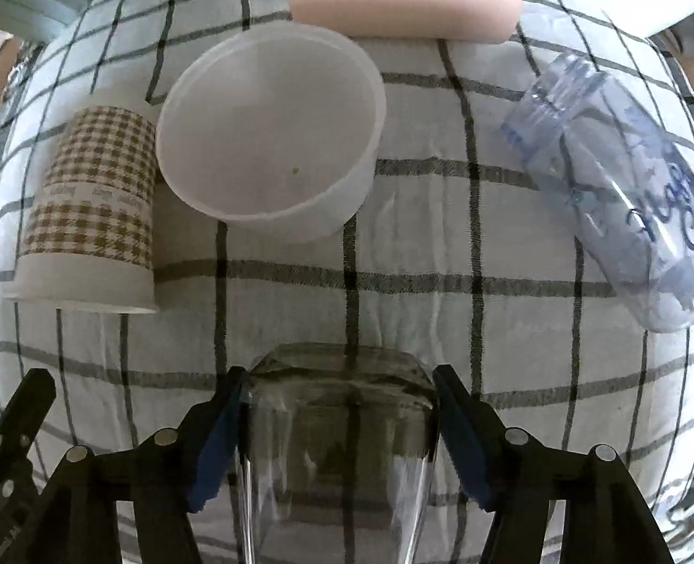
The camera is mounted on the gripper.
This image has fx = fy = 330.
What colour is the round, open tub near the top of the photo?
White

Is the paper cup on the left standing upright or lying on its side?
Lying on its side

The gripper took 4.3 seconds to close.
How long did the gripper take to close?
4.3 seconds

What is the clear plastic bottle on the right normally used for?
Holding drinks

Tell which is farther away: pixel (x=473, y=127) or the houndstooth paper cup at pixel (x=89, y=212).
pixel (x=473, y=127)

